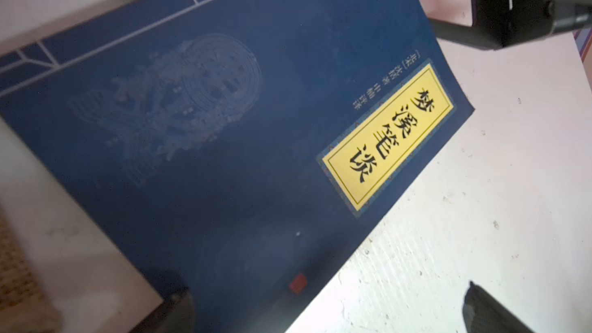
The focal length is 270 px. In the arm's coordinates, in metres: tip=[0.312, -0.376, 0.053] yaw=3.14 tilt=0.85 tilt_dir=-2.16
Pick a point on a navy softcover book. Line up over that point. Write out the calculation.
Navy softcover book: pixel (239, 114)
Where the gripper would land: (292, 285)
Error right in the image ≈ -0.027 m
Error up in the image ≈ 0.066 m
Image right, in the arm's axes = (cos(yaw), sin(yaw)) = (cos(3.14), sin(3.14)) = (-1.000, 0.002)
Image up, in the arm's axes = (-sin(yaw), cos(yaw)) = (-0.002, -1.000)
Move = error right · image right + error up · image up = -0.027 · (-1.000, 0.002) + 0.066 · (-0.002, -1.000) = (0.027, -0.066) m
New position = tip + move = (0.312, -0.376) + (0.027, -0.066) = (0.339, -0.442) m
Distance to move = √(0.027² + (-0.066)²) = 0.071 m
Lined up to begin with (within 0.02 m)? 0.071 ≥ 0.02, so no
